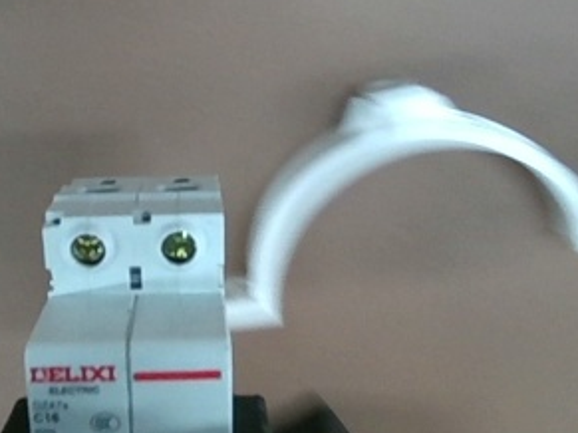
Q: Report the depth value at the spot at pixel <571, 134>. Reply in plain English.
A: Looks like 27.2 cm.
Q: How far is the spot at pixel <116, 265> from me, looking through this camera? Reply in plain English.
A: About 15.3 cm from the camera.
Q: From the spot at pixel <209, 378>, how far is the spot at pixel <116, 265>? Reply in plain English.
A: Approximately 3.1 cm.
